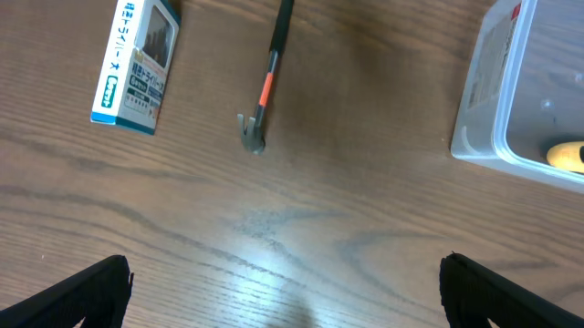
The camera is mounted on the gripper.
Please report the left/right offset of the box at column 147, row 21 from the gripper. From here, 13.0 centimeters left.
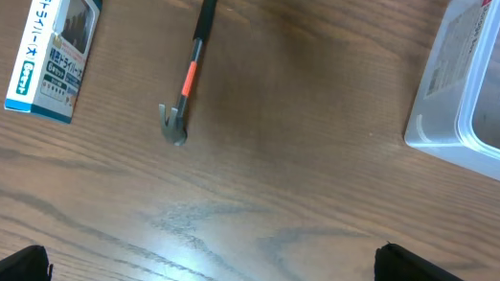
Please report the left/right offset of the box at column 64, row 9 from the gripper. From here, 13.1 centimeters left.
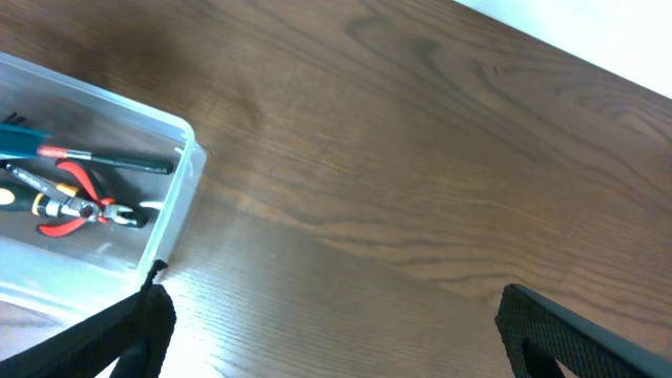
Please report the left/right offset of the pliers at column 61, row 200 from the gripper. From here, 27.7 centimeters left.
